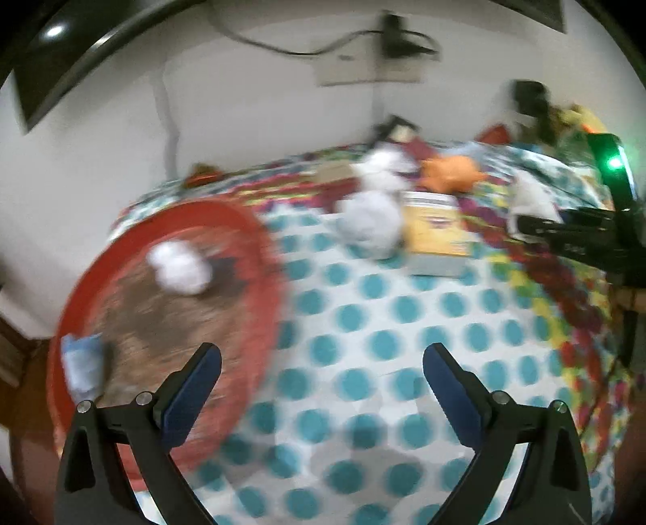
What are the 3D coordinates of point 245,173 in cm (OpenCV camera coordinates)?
(-12.8, -16.9, 38.0)

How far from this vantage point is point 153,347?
194 mm

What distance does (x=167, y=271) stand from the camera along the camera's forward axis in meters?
0.211

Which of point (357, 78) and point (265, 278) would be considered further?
point (357, 78)

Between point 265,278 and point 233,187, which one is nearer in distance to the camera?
point 265,278

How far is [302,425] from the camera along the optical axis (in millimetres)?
145

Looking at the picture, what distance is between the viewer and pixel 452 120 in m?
0.351

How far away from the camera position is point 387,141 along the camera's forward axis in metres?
0.291

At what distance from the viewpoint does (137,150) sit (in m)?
0.324

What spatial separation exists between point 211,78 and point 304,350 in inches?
15.74

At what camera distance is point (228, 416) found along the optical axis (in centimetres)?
11.6

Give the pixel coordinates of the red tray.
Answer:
(258, 242)

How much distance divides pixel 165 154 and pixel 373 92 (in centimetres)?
37.5

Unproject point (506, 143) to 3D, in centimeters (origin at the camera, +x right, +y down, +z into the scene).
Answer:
(39.4, -27.9, 36.6)

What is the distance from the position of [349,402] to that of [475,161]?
1.146 ft

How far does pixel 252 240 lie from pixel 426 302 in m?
0.184

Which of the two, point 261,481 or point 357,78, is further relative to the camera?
point 357,78

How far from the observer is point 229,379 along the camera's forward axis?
0.555ft
